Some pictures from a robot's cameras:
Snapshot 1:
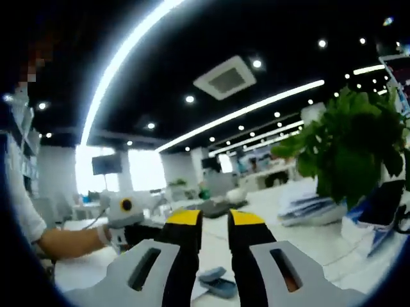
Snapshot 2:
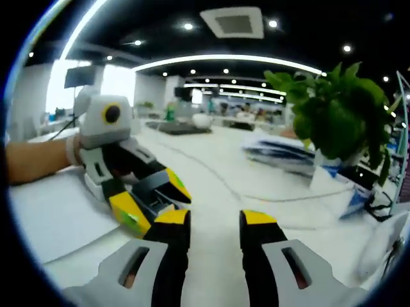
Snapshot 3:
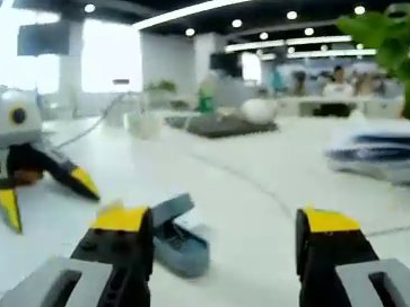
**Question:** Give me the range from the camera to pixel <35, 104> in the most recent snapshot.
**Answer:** About 0.24 metres

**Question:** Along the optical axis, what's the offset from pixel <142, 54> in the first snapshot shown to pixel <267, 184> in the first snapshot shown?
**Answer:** About 1.56 metres

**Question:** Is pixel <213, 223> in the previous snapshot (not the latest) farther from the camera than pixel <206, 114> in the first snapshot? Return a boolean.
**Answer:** False

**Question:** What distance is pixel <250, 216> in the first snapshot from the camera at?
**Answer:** About 0.09 metres

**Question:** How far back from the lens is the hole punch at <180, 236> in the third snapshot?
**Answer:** About 0.18 metres

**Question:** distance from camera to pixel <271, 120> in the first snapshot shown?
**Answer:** About 5.15 metres

